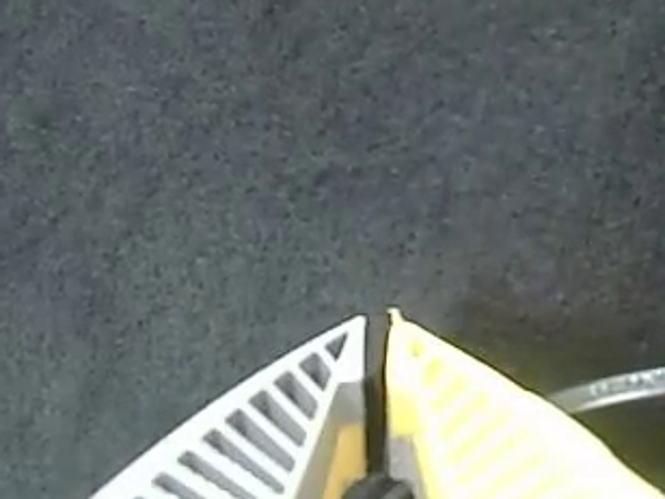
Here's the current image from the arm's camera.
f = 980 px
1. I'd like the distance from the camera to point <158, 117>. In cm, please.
Looks like 14.9 centimetres.
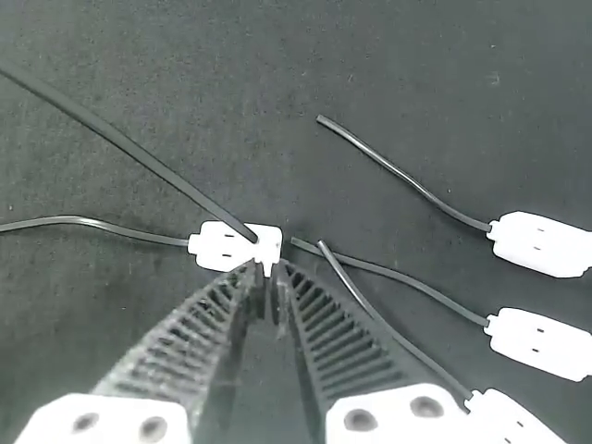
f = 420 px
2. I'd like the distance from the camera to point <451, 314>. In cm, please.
Looks like 26.0 centimetres.
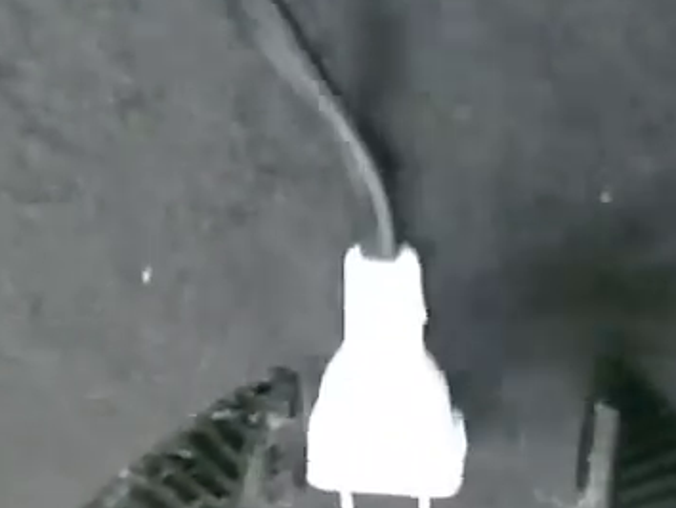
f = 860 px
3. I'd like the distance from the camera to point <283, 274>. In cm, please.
Looks like 12.4 centimetres.
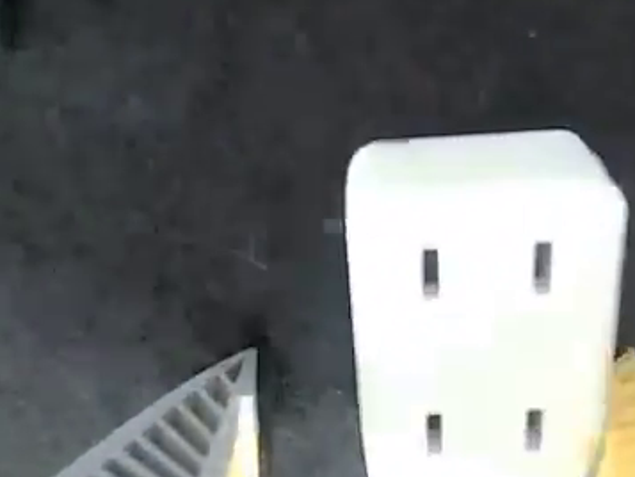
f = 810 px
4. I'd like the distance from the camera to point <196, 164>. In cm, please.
Looks like 10.5 centimetres.
